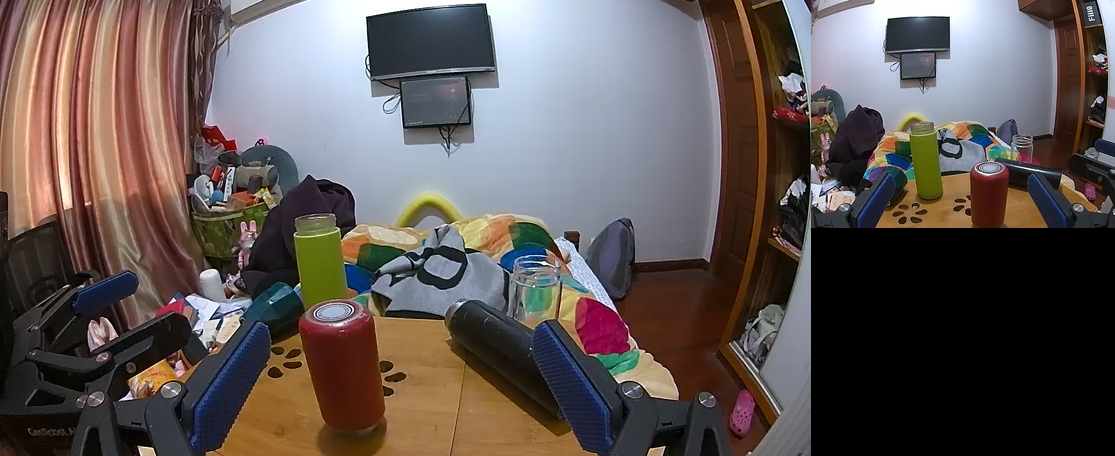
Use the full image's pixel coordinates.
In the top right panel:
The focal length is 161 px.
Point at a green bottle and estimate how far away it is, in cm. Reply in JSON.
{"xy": [926, 160], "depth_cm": 34.0}
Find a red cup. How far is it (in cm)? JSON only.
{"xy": [989, 198], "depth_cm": 21.9}
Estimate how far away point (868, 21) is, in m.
1.384
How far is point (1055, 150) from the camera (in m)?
2.080
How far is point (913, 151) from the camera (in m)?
0.338
